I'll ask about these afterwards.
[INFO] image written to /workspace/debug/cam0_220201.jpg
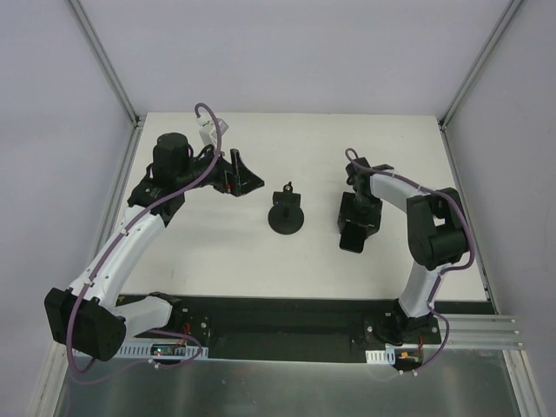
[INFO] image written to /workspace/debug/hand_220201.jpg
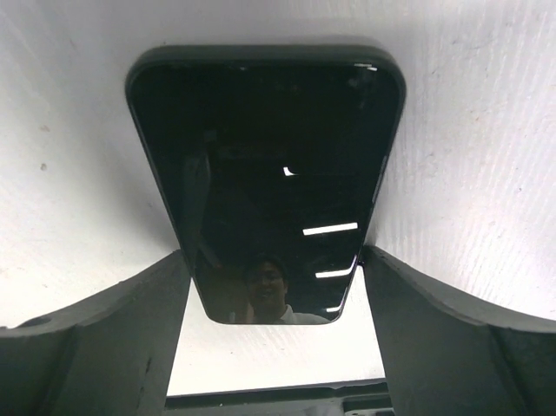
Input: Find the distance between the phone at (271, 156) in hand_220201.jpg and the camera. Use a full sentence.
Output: Looking through the camera, the phone at (271, 156) in hand_220201.jpg is about 3.9 in away.
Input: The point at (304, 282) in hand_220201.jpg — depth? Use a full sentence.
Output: Looking through the camera, the point at (304, 282) in hand_220201.jpg is about 5.8 in away.
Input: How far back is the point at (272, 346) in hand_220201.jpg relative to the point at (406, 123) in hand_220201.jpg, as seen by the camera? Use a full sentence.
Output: The point at (272, 346) in hand_220201.jpg sits deeper in the scene than the point at (406, 123) in hand_220201.jpg, by 4.9 in.
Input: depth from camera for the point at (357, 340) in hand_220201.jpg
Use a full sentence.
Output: The point at (357, 340) in hand_220201.jpg lies at roughly 8.5 in from the camera.
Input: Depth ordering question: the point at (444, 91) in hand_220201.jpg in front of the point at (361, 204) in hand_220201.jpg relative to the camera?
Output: Yes
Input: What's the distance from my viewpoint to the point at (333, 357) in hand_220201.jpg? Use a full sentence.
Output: The depth of the point at (333, 357) in hand_220201.jpg is 9.4 in.
